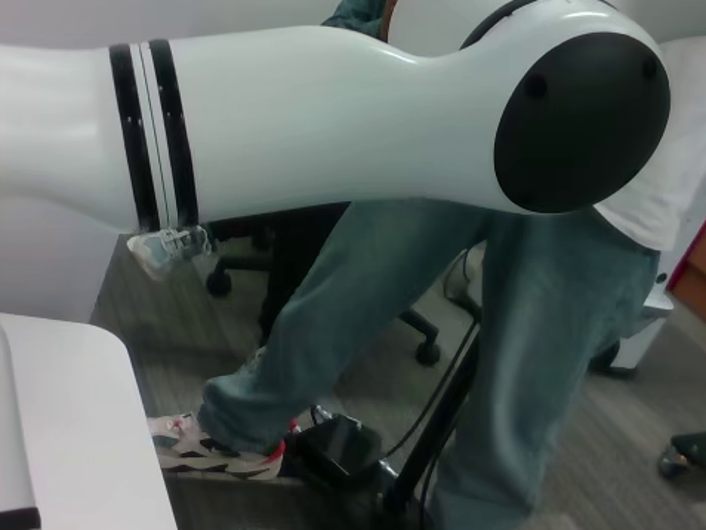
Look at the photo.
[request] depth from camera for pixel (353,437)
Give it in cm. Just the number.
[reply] 178
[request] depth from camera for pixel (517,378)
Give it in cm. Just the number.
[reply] 126
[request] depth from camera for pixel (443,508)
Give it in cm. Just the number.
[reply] 139
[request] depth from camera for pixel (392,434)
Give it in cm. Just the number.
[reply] 211
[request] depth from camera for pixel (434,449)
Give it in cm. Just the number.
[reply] 160
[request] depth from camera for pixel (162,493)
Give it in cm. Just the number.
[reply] 55
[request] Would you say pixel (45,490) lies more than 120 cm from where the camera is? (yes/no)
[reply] No.
